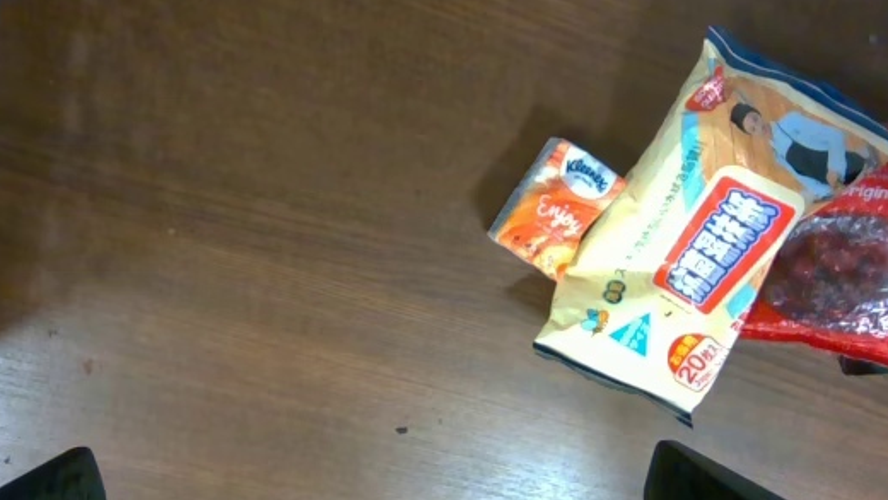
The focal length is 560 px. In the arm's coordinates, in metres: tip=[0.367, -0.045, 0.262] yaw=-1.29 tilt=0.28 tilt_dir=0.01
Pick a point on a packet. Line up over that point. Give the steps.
Packet: at (765, 142)
Where the gripper would land: (346, 253)
Gap right in the image ≈ 0.239 m
Gap up in the image ≈ 0.073 m
Image right, in the arm's axes = (cos(yaw), sin(yaw)) = (cos(-1.29), sin(-1.29)) = (0.277, -0.961)
Image up, in the arm's axes = (-sin(yaw), cos(yaw)) = (0.961, 0.277)
Move = gap right * image right + gap up * image up = 0.239 * (0.277, -0.961) + 0.073 * (0.961, 0.277) = (0.136, -0.209) m
New position = tip + move = (0.367, -0.045) + (0.136, -0.209) = (0.503, -0.254) m
Distance to move = sqrt(0.136^2 + (-0.209)^2) = 0.249 m
Already lined up (within 0.02 m)? 0.249 >= 0.02, so no
